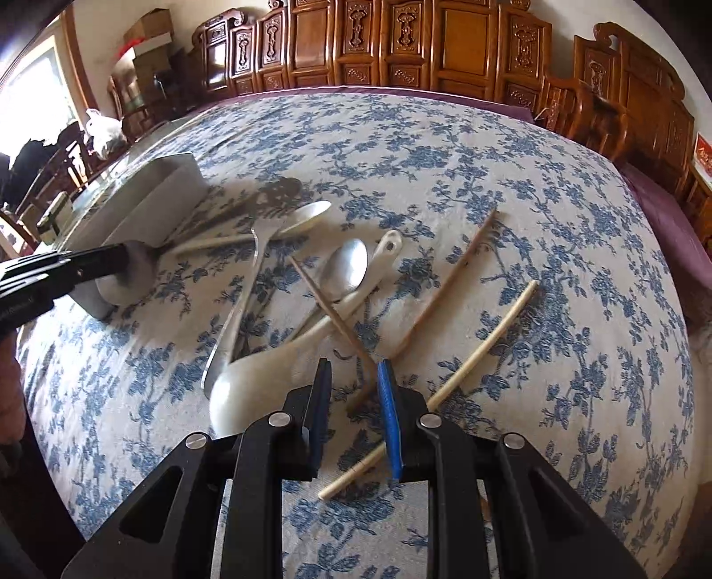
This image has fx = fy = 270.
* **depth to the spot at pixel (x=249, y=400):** 4.7 in
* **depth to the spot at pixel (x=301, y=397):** 3.7 in
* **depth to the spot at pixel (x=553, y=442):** 4.3 in
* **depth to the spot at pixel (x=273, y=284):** 7.4 in
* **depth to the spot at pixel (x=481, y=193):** 9.1 in
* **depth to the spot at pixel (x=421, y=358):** 5.9 in
